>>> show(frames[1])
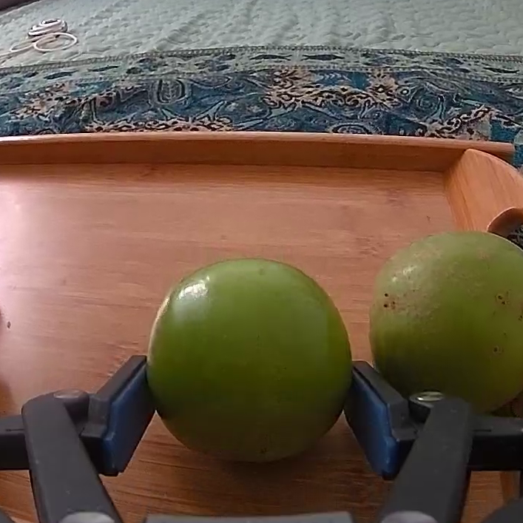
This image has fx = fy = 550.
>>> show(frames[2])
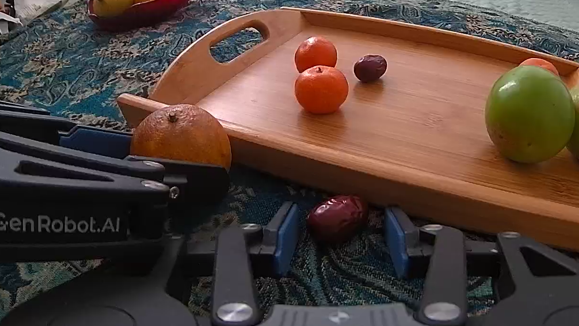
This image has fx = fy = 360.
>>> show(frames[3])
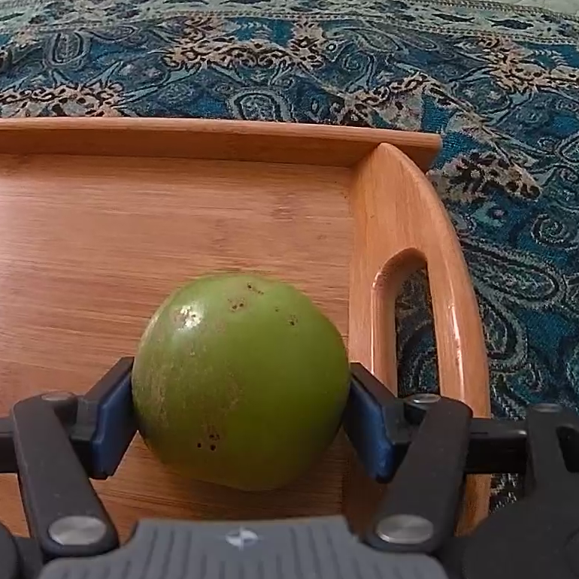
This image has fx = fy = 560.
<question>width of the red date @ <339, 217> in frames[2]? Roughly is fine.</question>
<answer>1 inch</answer>
